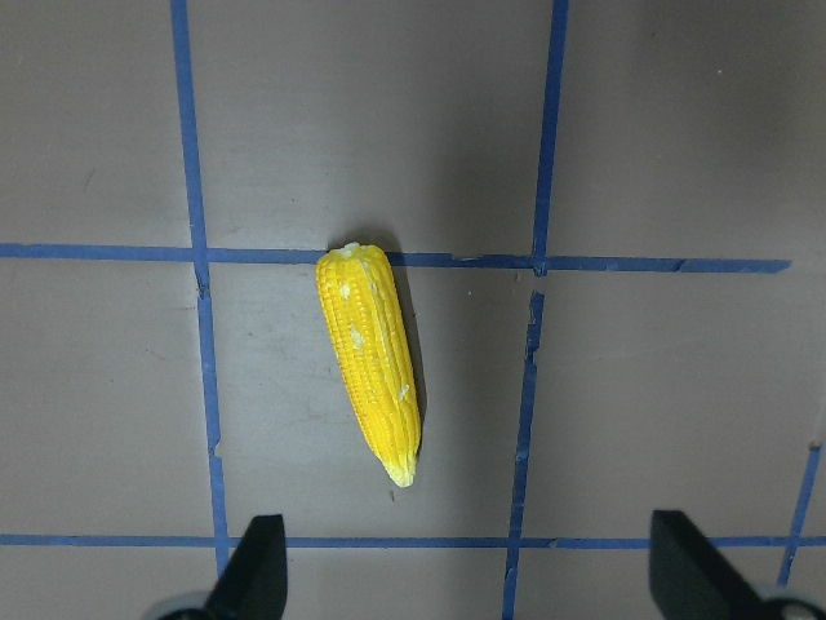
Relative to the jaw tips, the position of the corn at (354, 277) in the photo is higher.
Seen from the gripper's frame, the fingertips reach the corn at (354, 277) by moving 53 mm left, 55 mm up and 220 mm forward.
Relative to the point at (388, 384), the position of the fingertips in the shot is lower.
